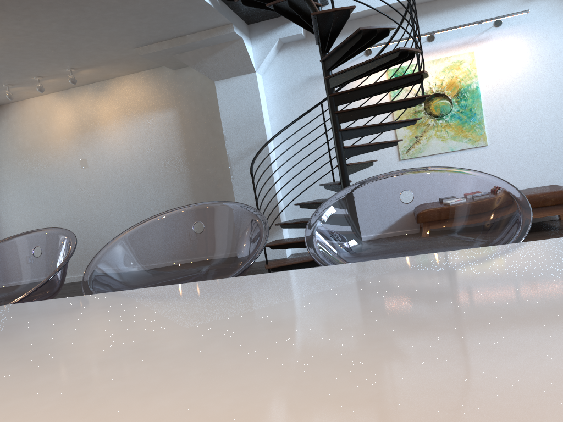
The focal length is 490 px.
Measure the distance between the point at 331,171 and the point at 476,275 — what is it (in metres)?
5.53

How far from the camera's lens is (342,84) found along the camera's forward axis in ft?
16.7

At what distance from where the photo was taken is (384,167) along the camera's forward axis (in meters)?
6.56

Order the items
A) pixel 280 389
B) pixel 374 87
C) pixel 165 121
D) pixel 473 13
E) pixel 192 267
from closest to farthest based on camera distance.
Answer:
pixel 280 389 → pixel 192 267 → pixel 374 87 → pixel 473 13 → pixel 165 121

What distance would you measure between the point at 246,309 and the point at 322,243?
21.2 inches

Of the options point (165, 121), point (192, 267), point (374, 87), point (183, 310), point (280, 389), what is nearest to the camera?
point (280, 389)

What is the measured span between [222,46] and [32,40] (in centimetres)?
218

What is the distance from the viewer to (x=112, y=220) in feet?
24.9

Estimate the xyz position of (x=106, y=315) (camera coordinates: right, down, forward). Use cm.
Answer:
(-31, 18, 85)

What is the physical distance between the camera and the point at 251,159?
666cm

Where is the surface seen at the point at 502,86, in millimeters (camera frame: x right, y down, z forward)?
(2780, -1564, 6125)

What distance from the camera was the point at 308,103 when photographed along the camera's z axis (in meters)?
6.71

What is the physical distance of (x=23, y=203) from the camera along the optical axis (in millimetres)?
7926

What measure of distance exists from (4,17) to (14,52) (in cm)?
106

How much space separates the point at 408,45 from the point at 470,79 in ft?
2.98

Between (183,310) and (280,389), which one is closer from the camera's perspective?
(280,389)

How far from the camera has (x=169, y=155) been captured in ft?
23.8

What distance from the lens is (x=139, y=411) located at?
43 cm

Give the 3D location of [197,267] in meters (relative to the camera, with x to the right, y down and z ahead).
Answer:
(-0.26, 0.18, 1.53)

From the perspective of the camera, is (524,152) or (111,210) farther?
(111,210)

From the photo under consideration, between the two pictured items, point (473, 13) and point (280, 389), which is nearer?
point (280, 389)

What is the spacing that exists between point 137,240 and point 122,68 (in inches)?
238

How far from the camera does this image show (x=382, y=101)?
648 centimetres
